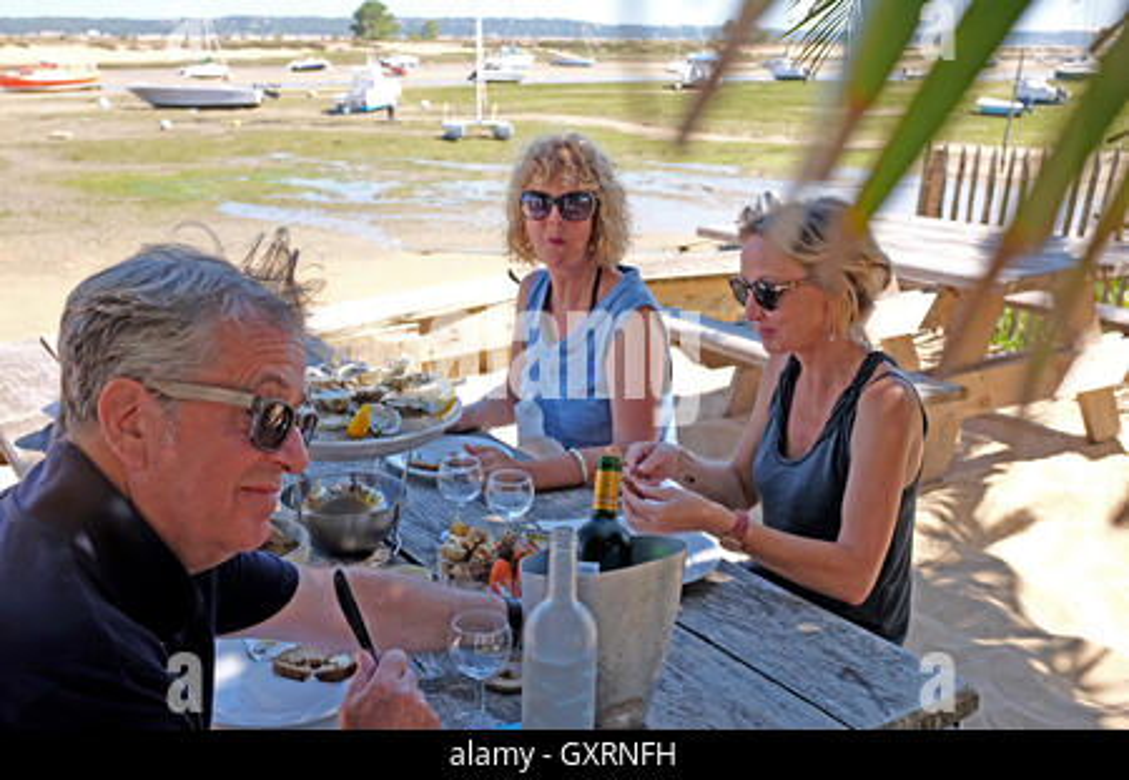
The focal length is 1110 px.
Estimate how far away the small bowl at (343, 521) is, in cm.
237.9
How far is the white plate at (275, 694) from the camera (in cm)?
185.4
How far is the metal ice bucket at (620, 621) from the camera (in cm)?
161.0
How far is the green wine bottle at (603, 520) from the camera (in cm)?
184.5
